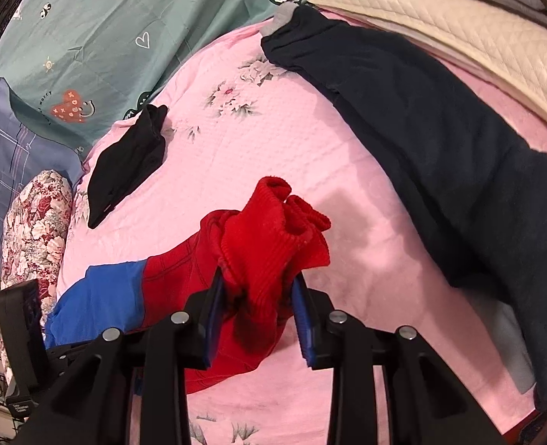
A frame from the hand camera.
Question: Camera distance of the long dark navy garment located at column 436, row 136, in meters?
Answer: 0.16m

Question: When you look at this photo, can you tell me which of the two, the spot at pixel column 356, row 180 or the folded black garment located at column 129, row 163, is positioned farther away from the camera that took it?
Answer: the folded black garment located at column 129, row 163

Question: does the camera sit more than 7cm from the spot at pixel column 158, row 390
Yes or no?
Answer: no

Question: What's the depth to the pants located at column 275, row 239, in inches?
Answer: 4in

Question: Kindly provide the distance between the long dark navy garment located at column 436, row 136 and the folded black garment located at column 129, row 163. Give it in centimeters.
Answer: 48cm

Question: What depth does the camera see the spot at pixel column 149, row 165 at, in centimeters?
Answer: 38cm

